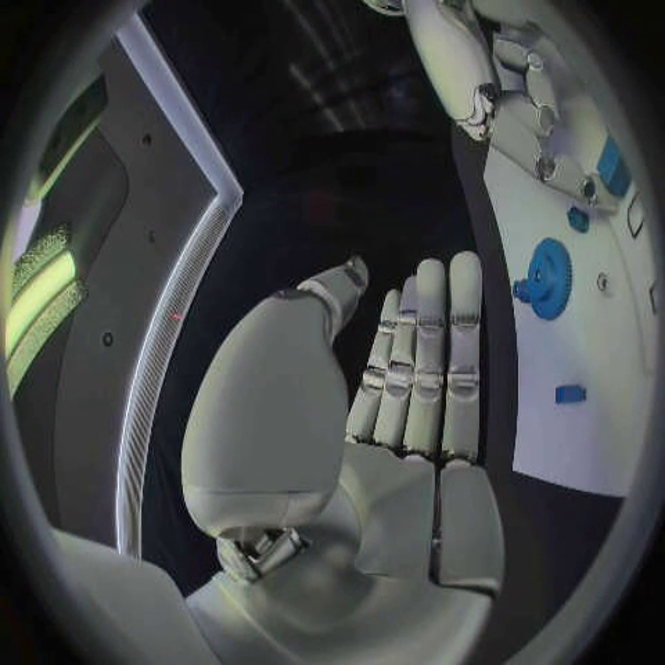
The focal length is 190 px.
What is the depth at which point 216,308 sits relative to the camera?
108.5 cm

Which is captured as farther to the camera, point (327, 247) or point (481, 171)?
point (327, 247)

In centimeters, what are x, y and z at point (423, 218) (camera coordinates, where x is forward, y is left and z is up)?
(75.3, -40.4, 41.8)

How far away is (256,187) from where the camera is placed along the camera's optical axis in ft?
4.987

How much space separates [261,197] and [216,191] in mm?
465

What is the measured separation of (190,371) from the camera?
3.242 feet

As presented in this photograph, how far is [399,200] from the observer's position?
83.9cm

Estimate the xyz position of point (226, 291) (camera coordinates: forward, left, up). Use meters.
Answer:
(1.104, 0.709, 0.211)

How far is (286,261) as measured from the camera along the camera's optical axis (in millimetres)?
996

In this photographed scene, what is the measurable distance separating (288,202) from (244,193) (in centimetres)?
83.6

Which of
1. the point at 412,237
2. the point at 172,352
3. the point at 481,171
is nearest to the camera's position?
the point at 481,171

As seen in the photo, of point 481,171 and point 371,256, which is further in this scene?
point 371,256

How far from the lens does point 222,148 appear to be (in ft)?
3.854

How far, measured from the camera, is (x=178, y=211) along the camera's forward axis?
1.034 metres

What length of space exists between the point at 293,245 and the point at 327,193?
1.193 ft

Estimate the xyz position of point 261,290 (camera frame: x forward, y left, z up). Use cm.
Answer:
(99.3, 41.0, 18.6)

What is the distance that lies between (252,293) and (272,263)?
0.572 feet

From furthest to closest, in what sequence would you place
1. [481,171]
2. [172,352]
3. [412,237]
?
[172,352] > [412,237] > [481,171]

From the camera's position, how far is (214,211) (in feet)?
4.416

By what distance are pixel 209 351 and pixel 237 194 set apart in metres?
1.335

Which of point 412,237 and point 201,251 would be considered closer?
point 412,237

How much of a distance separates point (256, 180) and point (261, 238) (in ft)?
2.594

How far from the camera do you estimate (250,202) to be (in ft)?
4.757
